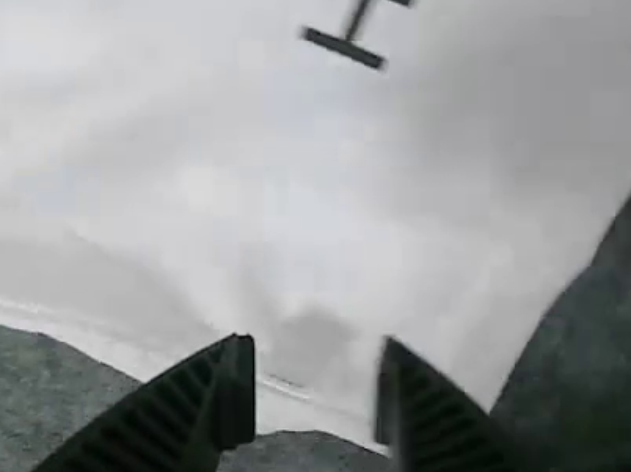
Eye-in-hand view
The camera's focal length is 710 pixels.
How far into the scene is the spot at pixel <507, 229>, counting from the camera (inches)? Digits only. 7.0
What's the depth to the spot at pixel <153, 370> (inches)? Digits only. 8.0
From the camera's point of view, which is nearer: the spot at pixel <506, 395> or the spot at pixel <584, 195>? spot at pixel <584, 195>
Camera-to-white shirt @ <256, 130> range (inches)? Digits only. 6.6
